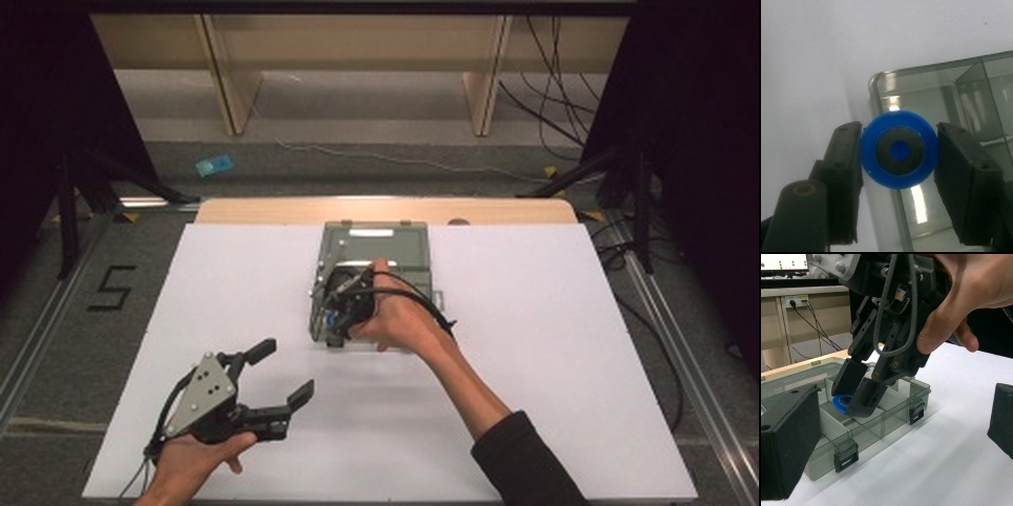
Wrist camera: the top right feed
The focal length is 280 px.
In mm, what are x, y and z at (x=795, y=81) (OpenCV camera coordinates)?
(-61, -30, 182)

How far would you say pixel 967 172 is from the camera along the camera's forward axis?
2.82 inches

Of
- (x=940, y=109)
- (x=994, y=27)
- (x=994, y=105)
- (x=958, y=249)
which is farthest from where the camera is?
(x=994, y=27)

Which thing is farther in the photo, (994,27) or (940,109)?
(994,27)

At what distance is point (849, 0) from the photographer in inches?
7.87

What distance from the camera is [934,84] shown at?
0.190 meters

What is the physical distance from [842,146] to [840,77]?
0.114 m

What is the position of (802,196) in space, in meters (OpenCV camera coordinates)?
(-0.020, 0.017, 0.064)

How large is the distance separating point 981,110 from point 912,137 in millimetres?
100

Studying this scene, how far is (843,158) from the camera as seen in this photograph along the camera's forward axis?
0.076 meters

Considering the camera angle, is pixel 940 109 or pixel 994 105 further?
pixel 940 109

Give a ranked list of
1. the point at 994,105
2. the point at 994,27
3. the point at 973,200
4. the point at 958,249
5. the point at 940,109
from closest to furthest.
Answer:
the point at 973,200 < the point at 958,249 < the point at 994,105 < the point at 940,109 < the point at 994,27

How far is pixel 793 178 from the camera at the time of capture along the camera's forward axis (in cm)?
17.0

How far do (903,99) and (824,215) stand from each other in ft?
0.457

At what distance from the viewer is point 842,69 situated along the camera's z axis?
0.189 m

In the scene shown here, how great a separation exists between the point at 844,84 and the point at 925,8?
8.6 centimetres

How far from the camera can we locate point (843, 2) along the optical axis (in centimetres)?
19.9

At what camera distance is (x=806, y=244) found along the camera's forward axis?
5.0 cm

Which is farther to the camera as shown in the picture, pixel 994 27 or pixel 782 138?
pixel 994 27

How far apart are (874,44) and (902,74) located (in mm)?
53

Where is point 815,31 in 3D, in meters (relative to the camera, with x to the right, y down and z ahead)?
(-0.050, -0.066, 0.191)

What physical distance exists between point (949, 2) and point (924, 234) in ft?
0.557

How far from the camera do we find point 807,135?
0.579 ft
